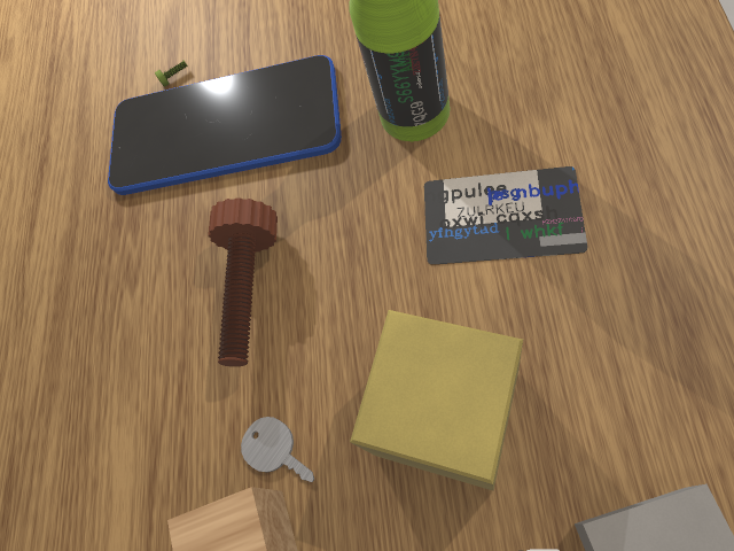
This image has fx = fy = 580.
The bottle @ 404,64 — depth? -> Roughly 300mm from the viewpoint.
How far does the camera sit from the key @ 272,448? -> The camera is 303mm from the key @ 272,448.
Looking at this photo, what's the depth of the block @ 235,524? -> It's about 255mm away.
Can you tell how far the card @ 504,216 is from the camera? -> I'd estimate 329mm.
Looking at this photo, what's the depth of the spot at 505,223? -> It's 327mm away.
Depth estimate for the bolt @ 241,238, please. -> 328mm or so.
